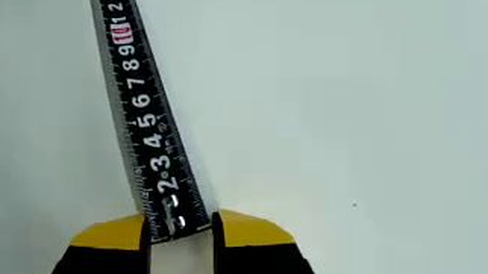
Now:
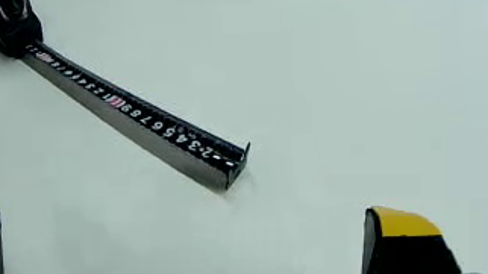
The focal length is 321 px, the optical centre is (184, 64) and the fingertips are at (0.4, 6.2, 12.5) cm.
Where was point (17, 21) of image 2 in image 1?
out of view
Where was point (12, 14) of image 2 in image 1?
out of view
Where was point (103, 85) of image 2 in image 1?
[128, 2]
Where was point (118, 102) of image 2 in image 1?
[125, 36]
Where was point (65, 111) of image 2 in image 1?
[74, 10]
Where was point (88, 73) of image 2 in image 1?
out of view
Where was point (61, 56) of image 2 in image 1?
out of view
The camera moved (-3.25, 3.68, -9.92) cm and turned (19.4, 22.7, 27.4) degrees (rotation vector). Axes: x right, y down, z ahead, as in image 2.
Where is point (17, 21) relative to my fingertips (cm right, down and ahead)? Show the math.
Same point in image 1: out of view, so can't triangulate
Depth by eye ≈ 27.9 cm
Right of the camera ≈ -16.2 cm
Down from the camera ≈ -4.1 cm
Offset = (right, down, depth) - fingertips = (-16.2, -4.1, 27.9) - (0.4, 6.2, 12.5) = (-16.6, -10.3, 15.4) cm
Would closing now pinch that exact spot? no
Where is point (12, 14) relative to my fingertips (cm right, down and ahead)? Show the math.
Same point in image 1: out of view, so can't triangulate
Depth by eye ≈ 27.3 cm
Right of the camera ≈ -16.4 cm
Down from the camera ≈ -4.8 cm
Offset = (right, down, depth) - fingertips = (-16.4, -4.8, 27.3) - (0.4, 6.2, 12.5) = (-16.8, -11.0, 14.8) cm
Would closing now pinch that exact spot? no
